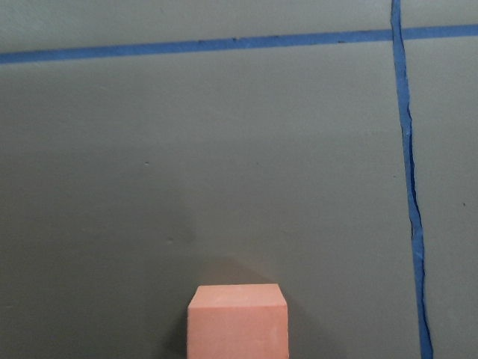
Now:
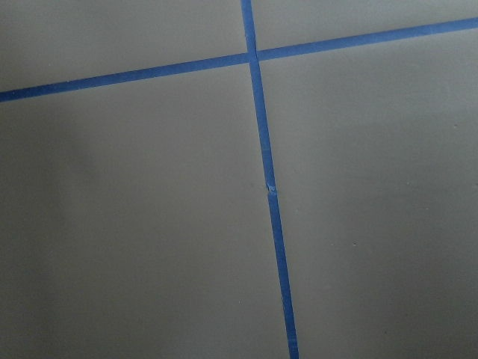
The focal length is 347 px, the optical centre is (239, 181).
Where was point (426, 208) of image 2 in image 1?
[105, 265]
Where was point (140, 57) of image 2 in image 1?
out of view
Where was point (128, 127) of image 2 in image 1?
out of view
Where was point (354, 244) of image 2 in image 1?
[10, 305]
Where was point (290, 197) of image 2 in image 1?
out of view
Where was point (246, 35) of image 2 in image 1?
out of view
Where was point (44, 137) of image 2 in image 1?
out of view
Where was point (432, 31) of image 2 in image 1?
[128, 53]
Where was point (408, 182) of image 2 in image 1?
[85, 229]
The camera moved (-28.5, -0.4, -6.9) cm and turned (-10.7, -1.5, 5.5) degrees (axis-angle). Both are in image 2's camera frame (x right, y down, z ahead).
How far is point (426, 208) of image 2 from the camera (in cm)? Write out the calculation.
Same point in image 1: (105, 265)
Lens distortion: small
With the camera's turn undone = (105, 265) rotated by (10.7, 1.5, -5.5) degrees = (124, 210)
Shift in x = 124 - 426 = -302 px
Pixels from centre = 124 - 239 = -115 px
Depth = (focal length * move right - pixels from centre * move ahead) / shift = (347 * (-28.5) - (-115) * (-6.9)) / (-302) = (-9889.5 - 793.5) / (-302) = -10683 / (-302) = 35.4 cm
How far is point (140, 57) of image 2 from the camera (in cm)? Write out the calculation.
Same point in image 1: out of view, so can't triangulate
Estimated depth: about 34.7 cm
